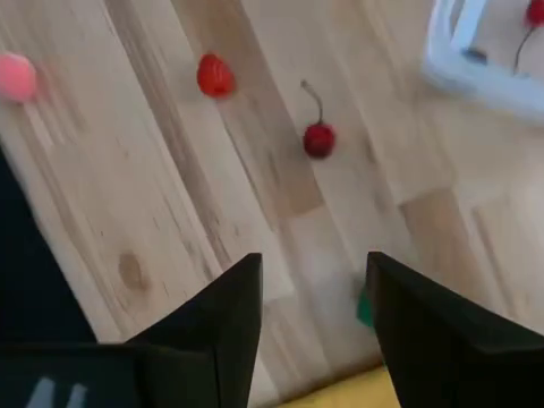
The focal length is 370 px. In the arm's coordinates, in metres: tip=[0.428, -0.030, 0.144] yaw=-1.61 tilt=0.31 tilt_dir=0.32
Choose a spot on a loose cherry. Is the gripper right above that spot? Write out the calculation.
Loose cherry: pixel (319, 138)
Spot straight below the gripper: (324, 218)
Error right in the image ≈ -0.004 m
Error up in the image ≈ 0.053 m
Image right, in the arm's axes = (cos(yaw), sin(yaw)) = (cos(-1.61), sin(-1.61)) = (-0.039, -0.999)
Image up, in the arm's axes = (-sin(yaw), cos(yaw)) = (0.999, -0.039)
Move = error right × image right + error up × image up = -0.004 × (-0.039, -0.999) + 0.053 × (0.999, -0.039) = (0.053, 0.002) m
Goal = tip + move = (0.428, -0.030) + (0.053, 0.002) = (0.481, -0.028) m
Length of the move = √(0.053² + 0.002²) = 0.053 m
Lined up (within 0.02 m)? 0.053 ≥ 0.02, so no
